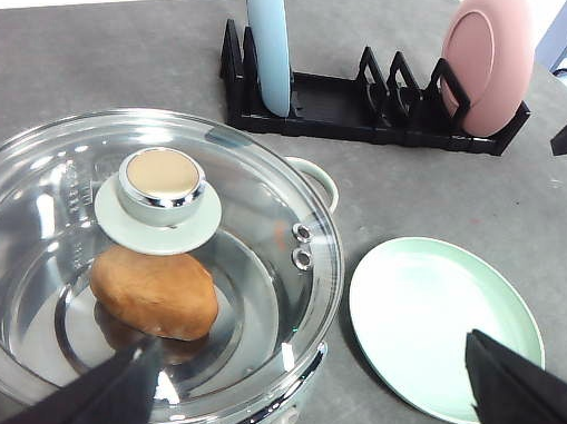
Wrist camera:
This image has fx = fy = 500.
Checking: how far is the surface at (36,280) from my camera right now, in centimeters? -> 38.9 cm from the camera.
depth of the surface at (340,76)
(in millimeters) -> Around 786 mm.
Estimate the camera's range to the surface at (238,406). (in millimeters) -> Its depth is about 278 mm.
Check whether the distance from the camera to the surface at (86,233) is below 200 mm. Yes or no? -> no
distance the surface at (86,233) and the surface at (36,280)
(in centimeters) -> It comes to 5.0 cm.
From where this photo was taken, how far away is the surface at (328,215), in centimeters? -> It's roughly 38.3 cm from the lens.
